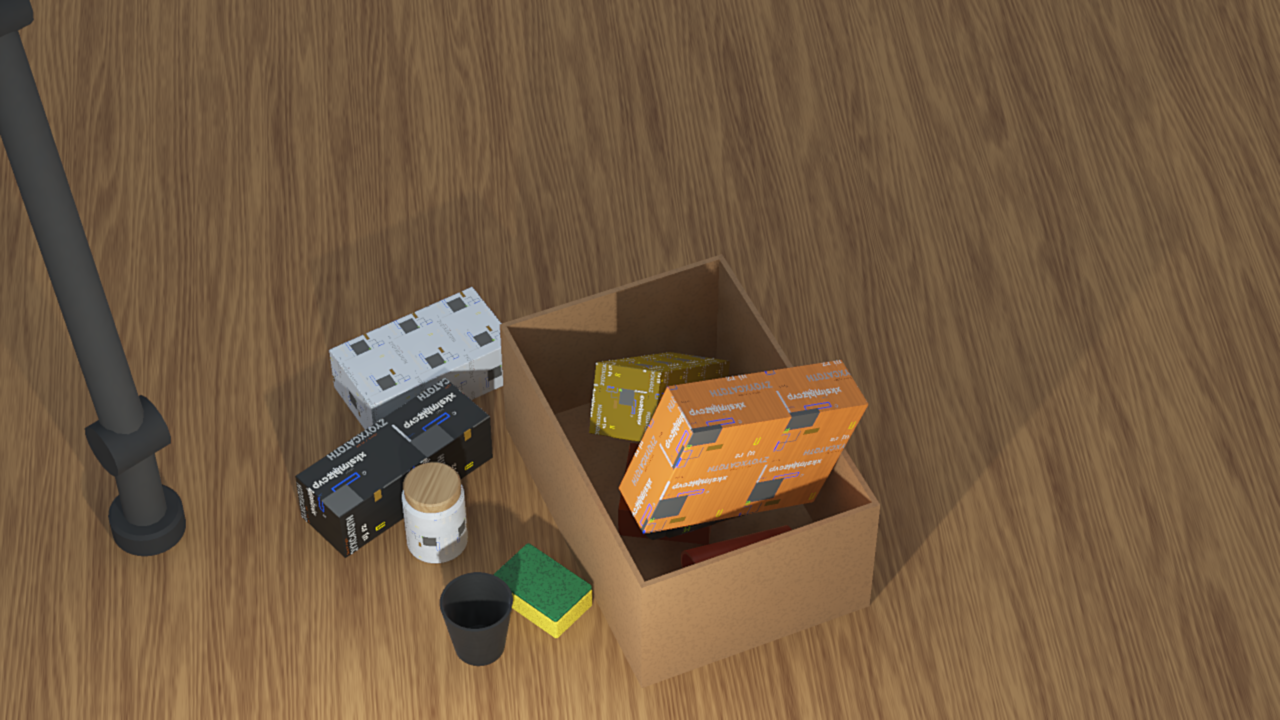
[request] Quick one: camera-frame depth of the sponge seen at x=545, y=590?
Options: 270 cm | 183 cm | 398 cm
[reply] 270 cm
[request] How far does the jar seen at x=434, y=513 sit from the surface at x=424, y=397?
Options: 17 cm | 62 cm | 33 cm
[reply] 17 cm
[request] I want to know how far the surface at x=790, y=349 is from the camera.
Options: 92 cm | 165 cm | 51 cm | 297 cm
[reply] 297 cm
